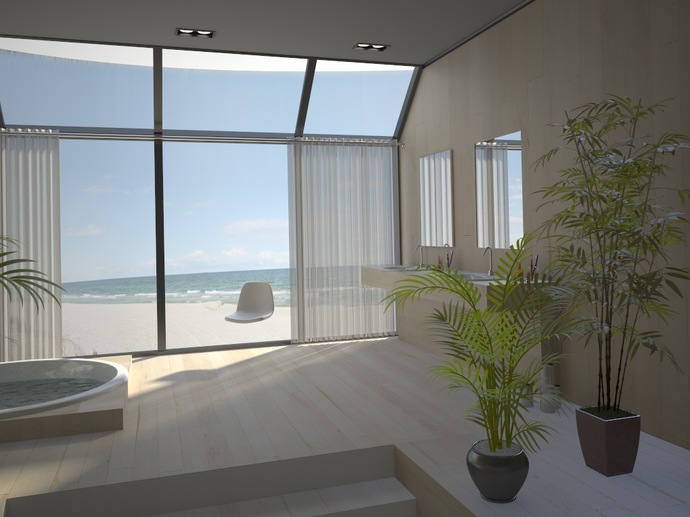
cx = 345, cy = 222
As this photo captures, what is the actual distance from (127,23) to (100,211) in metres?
11.4

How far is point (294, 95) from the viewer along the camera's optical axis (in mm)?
16294

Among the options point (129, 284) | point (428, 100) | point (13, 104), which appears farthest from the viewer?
point (129, 284)

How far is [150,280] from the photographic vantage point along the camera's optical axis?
1541cm

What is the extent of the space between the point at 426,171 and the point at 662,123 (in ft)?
9.11

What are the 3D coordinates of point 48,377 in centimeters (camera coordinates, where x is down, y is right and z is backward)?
(123, -236, -475)

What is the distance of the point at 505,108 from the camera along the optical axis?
4.51 metres

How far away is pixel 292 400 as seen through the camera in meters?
4.05

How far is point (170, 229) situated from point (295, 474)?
13.4 metres

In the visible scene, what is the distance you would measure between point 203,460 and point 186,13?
3075 mm

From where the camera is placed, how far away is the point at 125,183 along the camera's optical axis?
49.9 feet

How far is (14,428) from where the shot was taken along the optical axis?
3341 mm

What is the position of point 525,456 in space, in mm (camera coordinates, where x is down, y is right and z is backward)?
(976, 753, -2493)

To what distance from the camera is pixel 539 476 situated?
2.73 meters

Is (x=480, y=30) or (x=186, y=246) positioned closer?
(x=480, y=30)

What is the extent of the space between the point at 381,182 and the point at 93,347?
1134cm

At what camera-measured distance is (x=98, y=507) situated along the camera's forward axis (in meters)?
2.72

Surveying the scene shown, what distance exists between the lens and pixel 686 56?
2991mm

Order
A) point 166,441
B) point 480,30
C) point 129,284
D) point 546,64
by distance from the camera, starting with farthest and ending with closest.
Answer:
point 129,284 → point 480,30 → point 546,64 → point 166,441

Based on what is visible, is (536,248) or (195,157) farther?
(195,157)

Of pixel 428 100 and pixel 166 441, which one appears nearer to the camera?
pixel 166 441

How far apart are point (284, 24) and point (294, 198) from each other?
187cm

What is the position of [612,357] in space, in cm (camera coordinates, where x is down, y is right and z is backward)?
(79, 157, -350)
